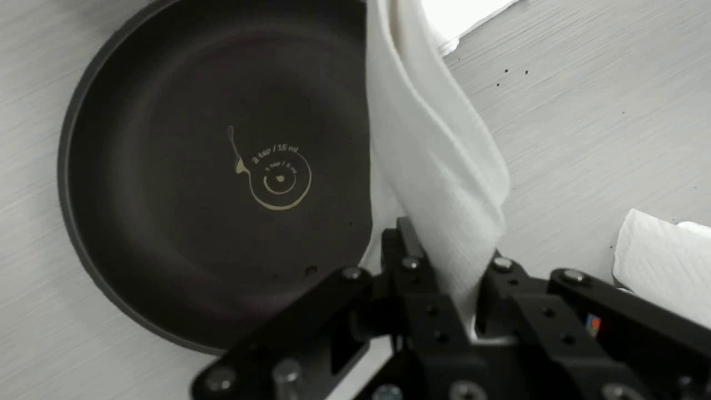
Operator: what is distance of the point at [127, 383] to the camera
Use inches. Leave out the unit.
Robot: 16.3
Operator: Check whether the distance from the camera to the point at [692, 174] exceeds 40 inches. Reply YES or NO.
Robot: NO
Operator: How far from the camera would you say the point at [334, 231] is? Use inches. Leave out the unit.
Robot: 16.1
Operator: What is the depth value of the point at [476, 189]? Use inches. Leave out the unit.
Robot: 5.2
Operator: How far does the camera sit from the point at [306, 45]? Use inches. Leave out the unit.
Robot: 13.4
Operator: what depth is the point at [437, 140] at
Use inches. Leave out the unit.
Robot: 5.2
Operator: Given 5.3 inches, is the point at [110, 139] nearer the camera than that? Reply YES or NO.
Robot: NO
